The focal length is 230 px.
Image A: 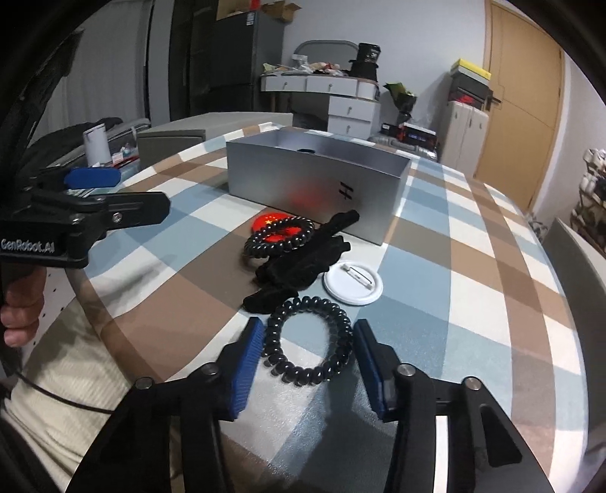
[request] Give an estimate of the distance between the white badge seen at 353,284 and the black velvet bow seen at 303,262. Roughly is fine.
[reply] About 4 cm.
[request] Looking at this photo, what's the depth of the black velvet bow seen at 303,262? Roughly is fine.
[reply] About 15 cm.
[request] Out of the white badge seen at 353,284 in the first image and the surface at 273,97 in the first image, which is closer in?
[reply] The white badge seen at 353,284 in the first image.
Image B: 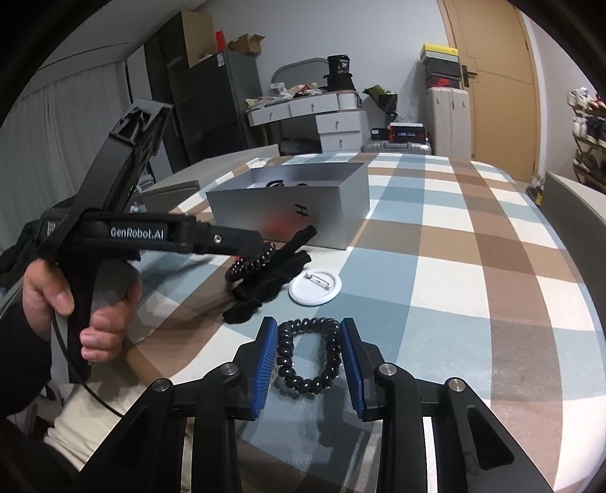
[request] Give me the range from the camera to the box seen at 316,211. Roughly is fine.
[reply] About 21 cm.
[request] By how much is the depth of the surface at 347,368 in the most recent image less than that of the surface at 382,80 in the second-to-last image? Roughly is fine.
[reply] 143 cm.
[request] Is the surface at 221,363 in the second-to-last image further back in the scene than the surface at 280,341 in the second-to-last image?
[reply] No.
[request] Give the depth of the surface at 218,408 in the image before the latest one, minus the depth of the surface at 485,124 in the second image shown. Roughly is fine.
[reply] -131 cm.
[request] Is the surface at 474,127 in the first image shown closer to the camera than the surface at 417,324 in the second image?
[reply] No.
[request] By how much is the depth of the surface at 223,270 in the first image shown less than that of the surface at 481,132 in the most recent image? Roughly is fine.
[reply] 127 cm.
